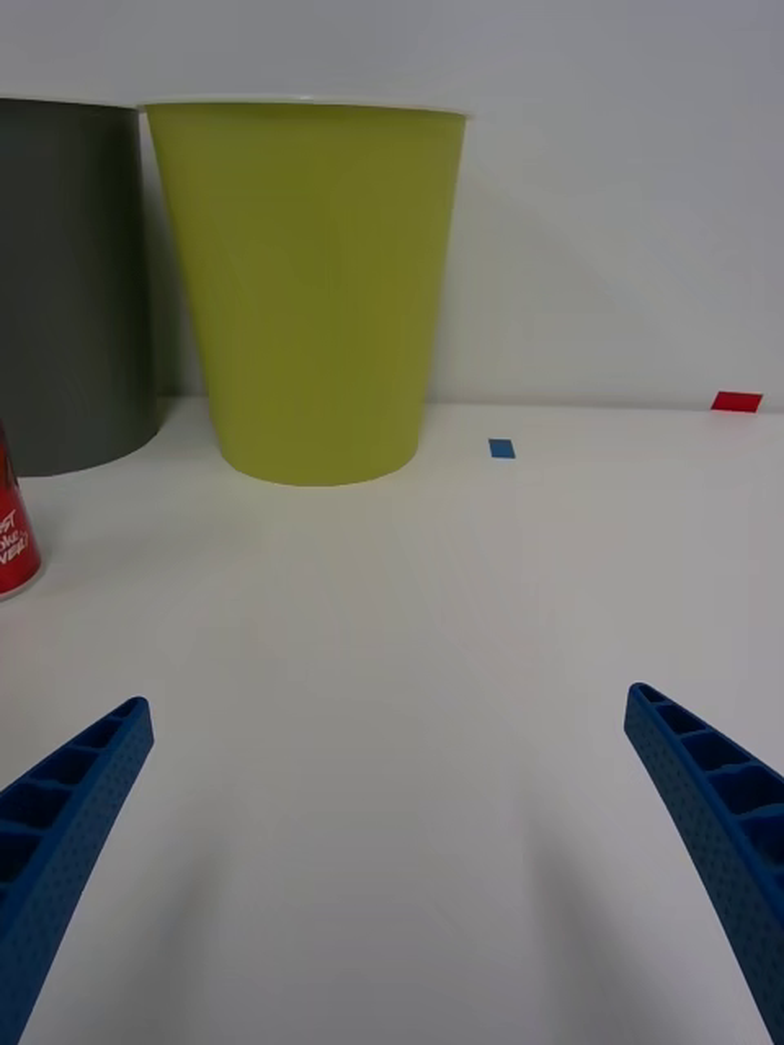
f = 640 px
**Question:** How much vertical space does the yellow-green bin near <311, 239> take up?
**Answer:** 223mm

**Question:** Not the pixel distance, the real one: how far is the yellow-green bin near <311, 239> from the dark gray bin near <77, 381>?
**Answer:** 194mm

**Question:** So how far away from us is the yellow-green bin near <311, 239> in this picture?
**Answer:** 358mm

